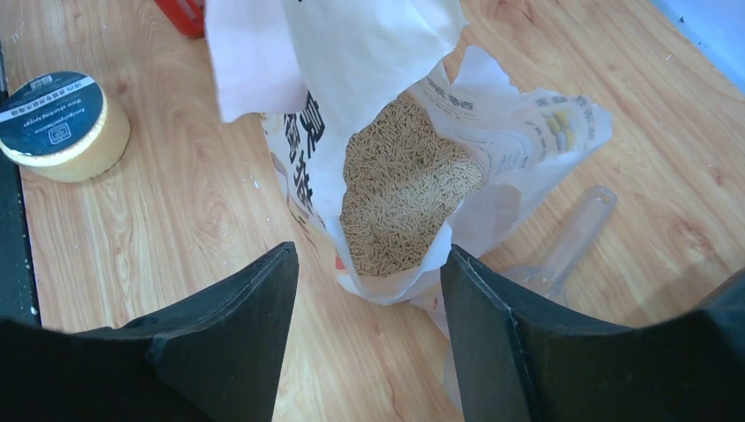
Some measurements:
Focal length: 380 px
L/R offset from the gripper to the scoop at <544, 276>: Right: 6.2 in
the scoop at <544, 276> along-axis distance ahead of gripper: 3.3 in
the bag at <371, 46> depth estimate: 4.8 in
